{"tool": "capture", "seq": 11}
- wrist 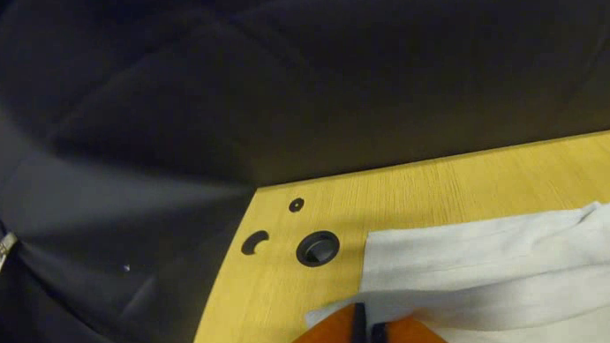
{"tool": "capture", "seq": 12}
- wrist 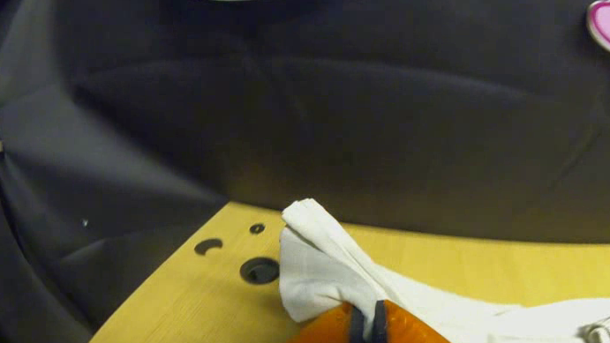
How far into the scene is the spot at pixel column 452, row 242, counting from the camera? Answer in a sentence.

The range from the camera to the spot at pixel column 452, row 242 is 362 mm.

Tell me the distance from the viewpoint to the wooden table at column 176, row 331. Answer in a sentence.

Looking through the camera, the wooden table at column 176, row 331 is about 250 mm away.

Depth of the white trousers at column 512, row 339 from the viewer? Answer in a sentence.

From the lens, the white trousers at column 512, row 339 is about 176 mm away.

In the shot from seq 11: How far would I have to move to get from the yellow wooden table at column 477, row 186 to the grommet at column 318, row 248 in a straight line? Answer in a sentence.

Between the yellow wooden table at column 477, row 186 and the grommet at column 318, row 248, the distance is 207 mm.

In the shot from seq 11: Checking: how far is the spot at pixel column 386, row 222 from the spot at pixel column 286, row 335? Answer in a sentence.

The vector from the spot at pixel column 386, row 222 to the spot at pixel column 286, row 335 has a length of 179 mm.

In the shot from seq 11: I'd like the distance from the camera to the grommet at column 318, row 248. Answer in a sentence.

The range from the camera to the grommet at column 318, row 248 is 316 mm.

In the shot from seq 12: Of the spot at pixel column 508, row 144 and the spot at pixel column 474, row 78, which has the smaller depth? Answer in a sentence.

In the comparison between the spot at pixel column 508, row 144 and the spot at pixel column 474, row 78, the closer to the camera is the spot at pixel column 474, row 78.

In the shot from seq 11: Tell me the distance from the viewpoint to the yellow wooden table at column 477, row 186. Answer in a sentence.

The yellow wooden table at column 477, row 186 has a depth from the camera of 289 mm.

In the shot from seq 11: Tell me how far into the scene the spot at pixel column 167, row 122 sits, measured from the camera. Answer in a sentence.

In camera coordinates, the spot at pixel column 167, row 122 has a depth of 313 mm.

